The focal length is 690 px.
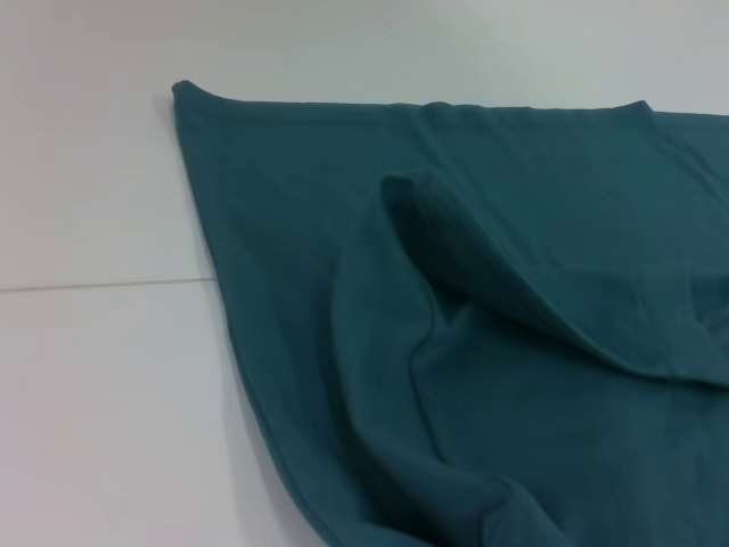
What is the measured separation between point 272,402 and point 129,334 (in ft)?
0.233

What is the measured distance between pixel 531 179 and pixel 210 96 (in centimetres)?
22.0

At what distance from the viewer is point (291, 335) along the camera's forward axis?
310 mm

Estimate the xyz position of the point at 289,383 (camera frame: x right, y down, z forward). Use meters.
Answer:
(-0.028, 0.044, 0.288)

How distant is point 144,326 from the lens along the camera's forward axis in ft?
0.993

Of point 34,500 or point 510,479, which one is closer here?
point 34,500

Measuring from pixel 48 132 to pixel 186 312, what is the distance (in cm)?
17.2

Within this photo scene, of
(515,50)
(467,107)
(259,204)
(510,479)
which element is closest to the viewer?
(510,479)

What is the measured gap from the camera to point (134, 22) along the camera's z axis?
55.5 cm

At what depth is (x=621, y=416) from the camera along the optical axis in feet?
1.005

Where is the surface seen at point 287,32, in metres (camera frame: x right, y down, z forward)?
(-0.059, -0.211, 0.598)

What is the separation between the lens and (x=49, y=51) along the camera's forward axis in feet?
1.601

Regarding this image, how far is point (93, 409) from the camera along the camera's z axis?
26.5 cm

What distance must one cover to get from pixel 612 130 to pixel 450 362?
1.063 ft

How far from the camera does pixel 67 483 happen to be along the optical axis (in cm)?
23.9

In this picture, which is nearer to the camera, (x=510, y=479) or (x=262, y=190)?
(x=510, y=479)

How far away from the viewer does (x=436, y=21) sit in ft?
2.259

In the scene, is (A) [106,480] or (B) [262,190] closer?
(A) [106,480]

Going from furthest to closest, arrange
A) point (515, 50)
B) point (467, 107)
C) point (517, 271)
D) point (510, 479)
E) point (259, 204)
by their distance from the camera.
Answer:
1. point (515, 50)
2. point (467, 107)
3. point (259, 204)
4. point (517, 271)
5. point (510, 479)

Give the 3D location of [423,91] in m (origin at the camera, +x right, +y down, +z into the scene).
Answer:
(0.052, -0.148, 0.552)

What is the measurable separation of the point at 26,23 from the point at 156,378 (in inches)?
14.44

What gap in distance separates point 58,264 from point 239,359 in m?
0.101

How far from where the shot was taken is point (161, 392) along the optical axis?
27.7 centimetres
